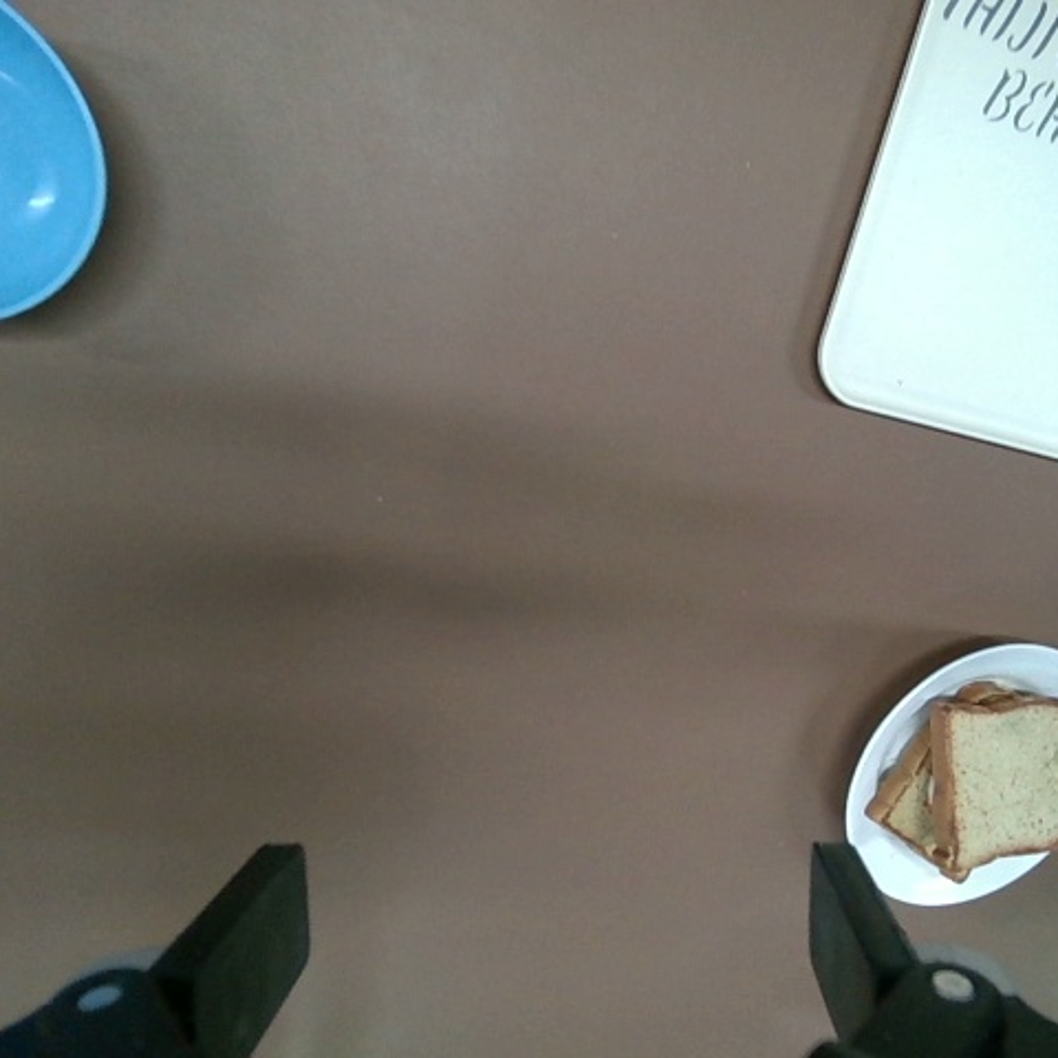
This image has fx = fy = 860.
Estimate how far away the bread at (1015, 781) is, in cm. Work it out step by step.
True span: about 10.7 cm
Edges: (1015, 697), (1015, 854)
Span in pixels = 854 - 697 = 157 px
Depth = focal length * true span / span in pixels = 860 * 10.7 / 157 = 58.6 cm
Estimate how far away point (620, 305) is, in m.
0.470
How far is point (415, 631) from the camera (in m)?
0.498
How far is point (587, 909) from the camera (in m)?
0.598
